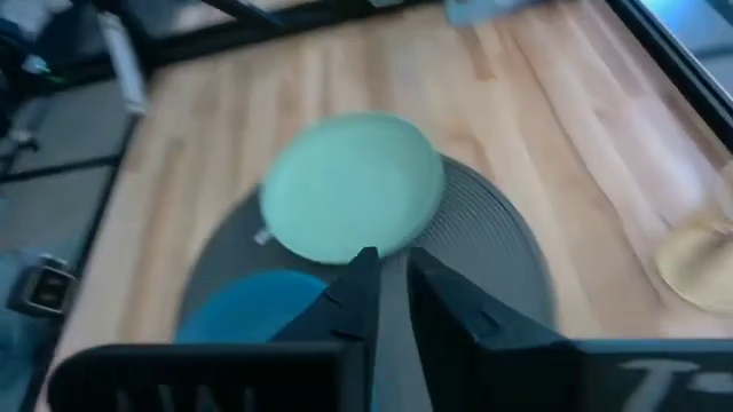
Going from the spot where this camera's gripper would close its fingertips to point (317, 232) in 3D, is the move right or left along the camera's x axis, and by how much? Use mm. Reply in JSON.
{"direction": "left", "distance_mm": 61}

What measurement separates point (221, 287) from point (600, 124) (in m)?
0.47

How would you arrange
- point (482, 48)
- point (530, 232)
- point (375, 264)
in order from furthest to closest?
1. point (482, 48)
2. point (530, 232)
3. point (375, 264)

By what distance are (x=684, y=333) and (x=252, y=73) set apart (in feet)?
2.04

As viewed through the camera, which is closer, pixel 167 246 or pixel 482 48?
pixel 167 246

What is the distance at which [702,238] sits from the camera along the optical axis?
0.34 m

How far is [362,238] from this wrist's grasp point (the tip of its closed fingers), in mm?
293

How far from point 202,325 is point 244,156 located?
238 mm

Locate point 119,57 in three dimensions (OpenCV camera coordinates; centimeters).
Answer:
(-38.7, -23.8, 59.4)

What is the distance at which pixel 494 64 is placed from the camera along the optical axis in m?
0.52

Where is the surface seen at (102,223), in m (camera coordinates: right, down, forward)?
(-0.345, 0.020, 0.496)

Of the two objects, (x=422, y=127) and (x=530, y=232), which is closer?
(x=530, y=232)

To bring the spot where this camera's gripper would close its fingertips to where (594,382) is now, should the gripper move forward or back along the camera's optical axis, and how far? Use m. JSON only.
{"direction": "back", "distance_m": 0.072}

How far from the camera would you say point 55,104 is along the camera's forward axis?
67.8cm

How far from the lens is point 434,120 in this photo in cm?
48.3

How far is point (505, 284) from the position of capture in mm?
359

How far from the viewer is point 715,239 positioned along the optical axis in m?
0.34

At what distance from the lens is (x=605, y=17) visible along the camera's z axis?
527 mm

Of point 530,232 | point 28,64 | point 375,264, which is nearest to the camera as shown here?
point 375,264

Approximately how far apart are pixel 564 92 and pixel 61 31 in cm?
85.1

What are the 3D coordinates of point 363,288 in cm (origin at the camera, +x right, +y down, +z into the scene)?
(0.0, 1.7, 7.9)

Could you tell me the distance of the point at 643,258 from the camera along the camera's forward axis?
349mm

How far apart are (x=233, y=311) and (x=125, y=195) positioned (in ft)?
0.93

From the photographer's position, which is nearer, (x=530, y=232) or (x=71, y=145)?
(x=530, y=232)

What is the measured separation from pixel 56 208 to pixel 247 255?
32.7 cm

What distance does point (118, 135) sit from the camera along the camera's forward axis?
0.59 metres

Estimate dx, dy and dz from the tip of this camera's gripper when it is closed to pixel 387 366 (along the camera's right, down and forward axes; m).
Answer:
(0.011, 0.124, 0.230)
